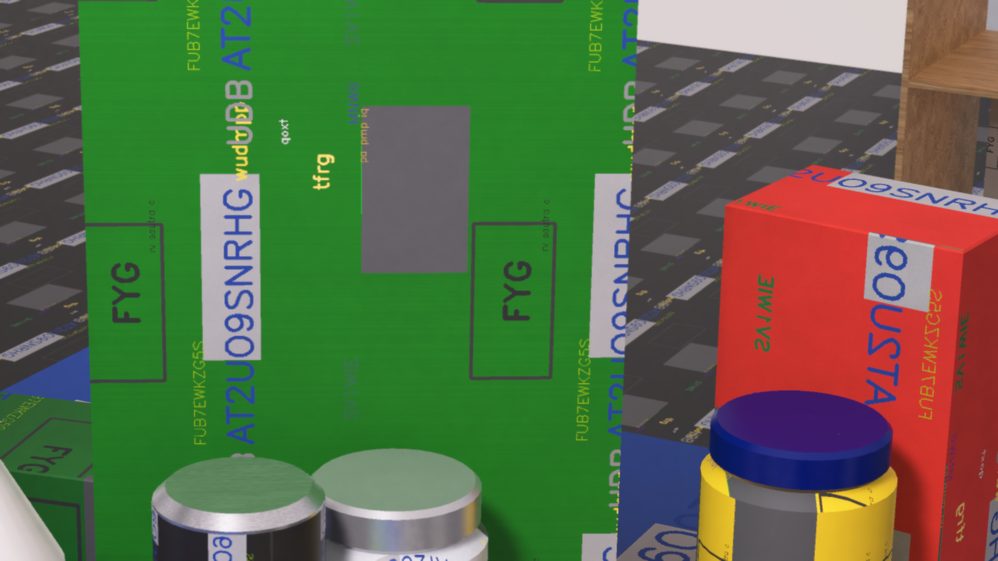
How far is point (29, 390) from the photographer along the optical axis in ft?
3.977

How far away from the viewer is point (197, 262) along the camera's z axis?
2.728 ft

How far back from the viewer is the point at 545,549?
34.44 inches

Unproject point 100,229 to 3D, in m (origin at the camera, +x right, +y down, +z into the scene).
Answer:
(-0.132, -0.017, 0.825)

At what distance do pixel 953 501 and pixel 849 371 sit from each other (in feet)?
0.203

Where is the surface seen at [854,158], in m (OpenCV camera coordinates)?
(0.683, -0.234, 4.794)

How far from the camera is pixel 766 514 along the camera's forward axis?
85.4cm

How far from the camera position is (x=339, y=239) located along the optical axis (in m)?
0.833

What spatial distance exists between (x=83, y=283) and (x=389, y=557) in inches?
127.80

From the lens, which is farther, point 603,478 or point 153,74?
point 603,478

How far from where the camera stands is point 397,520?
789 millimetres

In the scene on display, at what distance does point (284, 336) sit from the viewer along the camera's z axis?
33.15 inches

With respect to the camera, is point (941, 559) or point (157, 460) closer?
point (157, 460)

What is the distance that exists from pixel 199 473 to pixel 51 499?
189mm

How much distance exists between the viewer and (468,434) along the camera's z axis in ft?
2.817

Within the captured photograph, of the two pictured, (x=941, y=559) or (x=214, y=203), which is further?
(x=941, y=559)

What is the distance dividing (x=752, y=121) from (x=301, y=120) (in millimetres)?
4277
